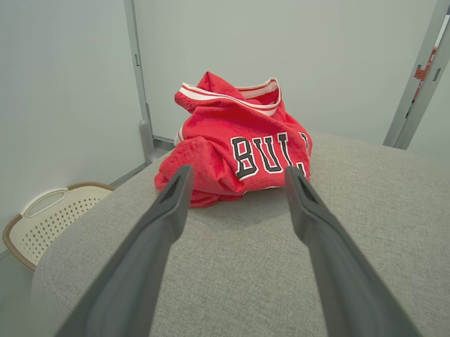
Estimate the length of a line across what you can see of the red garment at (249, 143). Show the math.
Actual size ≈ 17.1 cm
Edges: (176, 137), (311, 149)
Size in the image = √((311 - 176)² + (149 - 137)²) = 136 px
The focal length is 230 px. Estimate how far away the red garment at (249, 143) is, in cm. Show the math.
Depth = focal length · actual size / size in the image = 230 · 17.1 / 136 = 28.9 cm
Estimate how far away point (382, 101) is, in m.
0.693
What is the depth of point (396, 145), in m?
0.740
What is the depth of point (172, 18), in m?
0.822
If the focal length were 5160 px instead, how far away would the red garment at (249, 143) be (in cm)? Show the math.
Depth = focal length · actual size / size in the image = 5160 · 17.1 / 136 = 648.8 cm
